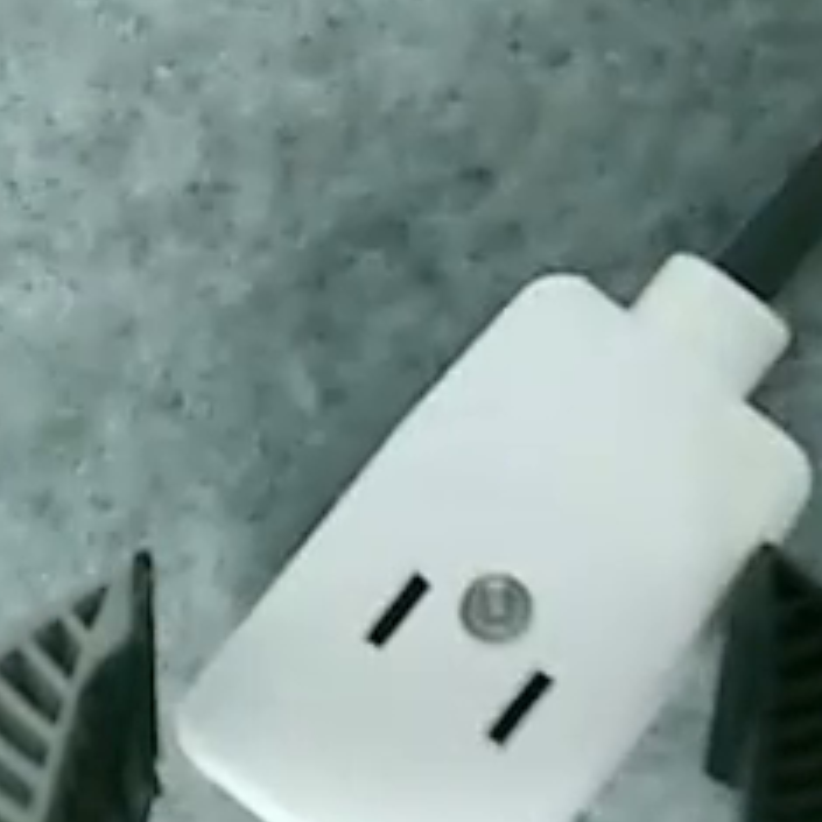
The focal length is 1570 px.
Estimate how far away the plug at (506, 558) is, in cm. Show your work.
Physical size ≈ 2.9 cm
Endpoints: (376, 456), (670, 688)
Size in pixels = √((670 − 376)² + (688 − 456)²) = 375 px
Depth = focal length × physical size ÷ size in pixels = 1570 × 2.9 ÷ 375 = 12.1 cm
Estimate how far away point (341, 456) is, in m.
0.142
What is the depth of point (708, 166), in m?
0.136
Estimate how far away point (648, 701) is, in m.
0.123
